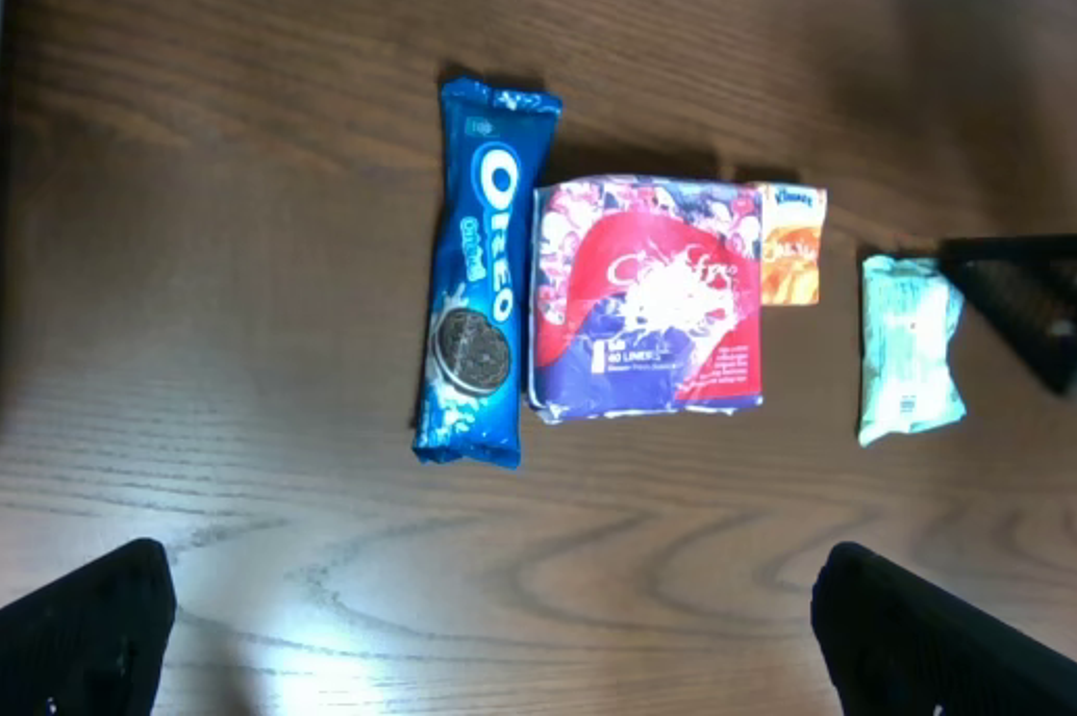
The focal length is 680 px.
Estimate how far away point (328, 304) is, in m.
0.346
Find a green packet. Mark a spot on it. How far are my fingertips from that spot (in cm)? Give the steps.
Where the fingertips would meet: pixel (481, 582), depth ~ 9.5 cm
Green packet: pixel (911, 298), depth ~ 45.4 cm
Ahead = object depth - fingertip depth = 45.4 - 9.5 = 35.9 cm
Right of the fingertips ~ 28.7 cm
Down from the fingertips ~ -6.4 cm
Distance = sqrt(ahead**2 + right**2 + down**2) = sqrt(35.9**2 + 28.7**2 + (-6.4)**2) = 46.4 cm
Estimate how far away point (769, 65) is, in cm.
42.0
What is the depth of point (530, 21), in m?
0.366
